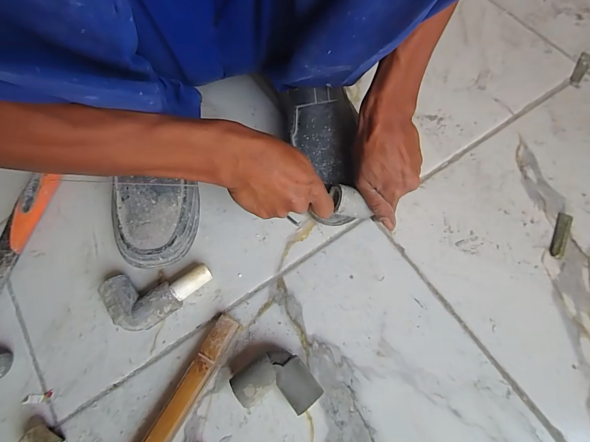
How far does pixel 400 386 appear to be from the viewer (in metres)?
0.33

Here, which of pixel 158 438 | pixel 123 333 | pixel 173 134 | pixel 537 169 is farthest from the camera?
pixel 537 169

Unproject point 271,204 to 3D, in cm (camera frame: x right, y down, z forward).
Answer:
(-2.2, -1.6, 30.7)

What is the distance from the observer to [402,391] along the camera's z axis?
0.33 metres

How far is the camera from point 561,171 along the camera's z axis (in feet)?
1.36

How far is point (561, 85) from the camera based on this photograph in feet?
1.53

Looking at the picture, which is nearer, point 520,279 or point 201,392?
point 201,392

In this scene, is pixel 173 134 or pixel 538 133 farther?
pixel 538 133

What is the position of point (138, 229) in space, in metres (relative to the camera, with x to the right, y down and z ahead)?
(-0.170, 0.009, 0.354)

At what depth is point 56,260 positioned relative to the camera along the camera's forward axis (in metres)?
0.40

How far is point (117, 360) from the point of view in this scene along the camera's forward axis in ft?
1.15

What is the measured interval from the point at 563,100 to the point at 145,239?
57.8 cm

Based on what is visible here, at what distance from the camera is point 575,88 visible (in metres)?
0.46

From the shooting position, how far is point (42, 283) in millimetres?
381

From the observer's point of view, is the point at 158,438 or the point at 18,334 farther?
the point at 18,334

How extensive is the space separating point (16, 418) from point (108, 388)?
94 millimetres

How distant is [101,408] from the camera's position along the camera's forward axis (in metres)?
0.33

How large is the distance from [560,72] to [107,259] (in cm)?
67.3

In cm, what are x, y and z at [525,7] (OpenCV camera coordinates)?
(37.4, -34.7, 52.7)

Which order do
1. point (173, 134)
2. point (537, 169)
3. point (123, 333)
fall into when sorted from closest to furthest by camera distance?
point (173, 134)
point (123, 333)
point (537, 169)

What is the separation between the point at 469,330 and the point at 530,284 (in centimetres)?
9.1

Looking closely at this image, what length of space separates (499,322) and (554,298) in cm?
7.0

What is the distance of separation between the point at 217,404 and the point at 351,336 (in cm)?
15.3
